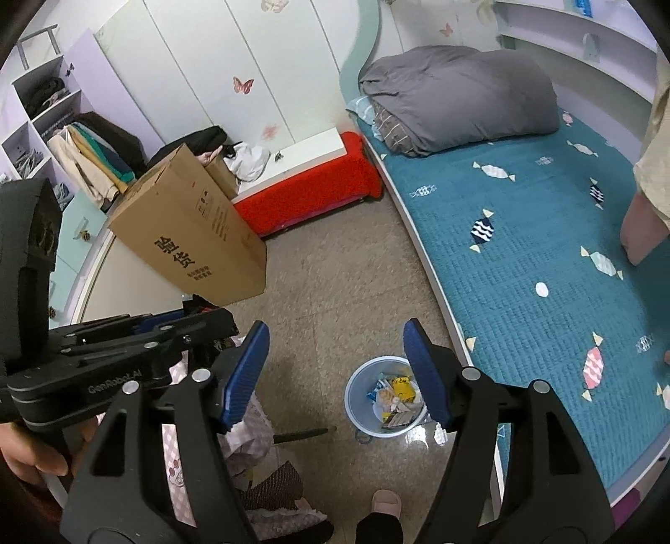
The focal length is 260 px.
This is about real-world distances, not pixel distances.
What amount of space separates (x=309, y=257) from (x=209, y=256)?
54.7cm

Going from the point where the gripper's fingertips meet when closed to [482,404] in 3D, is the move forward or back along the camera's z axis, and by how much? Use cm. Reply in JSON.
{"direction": "back", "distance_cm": 7.1}

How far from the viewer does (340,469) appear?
737 millimetres

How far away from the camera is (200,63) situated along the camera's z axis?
97.3cm

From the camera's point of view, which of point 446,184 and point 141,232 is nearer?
point 446,184

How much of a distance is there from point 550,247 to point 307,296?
107.1 cm

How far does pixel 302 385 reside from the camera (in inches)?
39.59

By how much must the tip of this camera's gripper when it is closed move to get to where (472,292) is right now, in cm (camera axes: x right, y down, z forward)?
(33.6, 5.0, 44.2)

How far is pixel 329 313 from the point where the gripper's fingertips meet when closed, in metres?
1.074

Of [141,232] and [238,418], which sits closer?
[238,418]

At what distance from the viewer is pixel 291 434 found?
64.2 centimetres

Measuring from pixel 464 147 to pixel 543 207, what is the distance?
42.6 cm

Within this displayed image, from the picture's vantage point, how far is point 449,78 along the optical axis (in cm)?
77.0

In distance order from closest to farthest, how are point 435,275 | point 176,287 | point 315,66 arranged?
point 435,275 < point 315,66 < point 176,287

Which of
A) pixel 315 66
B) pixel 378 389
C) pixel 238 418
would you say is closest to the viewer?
pixel 238 418

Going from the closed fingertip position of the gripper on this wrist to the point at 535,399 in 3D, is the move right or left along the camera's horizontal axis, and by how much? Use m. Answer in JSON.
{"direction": "right", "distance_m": 0.063}

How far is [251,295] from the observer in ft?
4.562

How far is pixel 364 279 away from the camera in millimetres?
1226

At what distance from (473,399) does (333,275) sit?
1241mm

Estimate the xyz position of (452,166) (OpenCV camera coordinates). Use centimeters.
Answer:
(43.1, -33.9, 85.1)

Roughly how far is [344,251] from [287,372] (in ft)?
2.227

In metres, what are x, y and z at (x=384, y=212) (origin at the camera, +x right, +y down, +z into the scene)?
(0.273, -0.258, 1.435)

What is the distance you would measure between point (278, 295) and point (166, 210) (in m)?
0.725

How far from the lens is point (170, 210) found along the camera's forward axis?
2.886 ft

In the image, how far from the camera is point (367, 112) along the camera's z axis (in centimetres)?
120.5

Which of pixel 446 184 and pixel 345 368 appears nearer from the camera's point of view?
pixel 446 184

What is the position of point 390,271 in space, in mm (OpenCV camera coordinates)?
(256, 65, 1199)
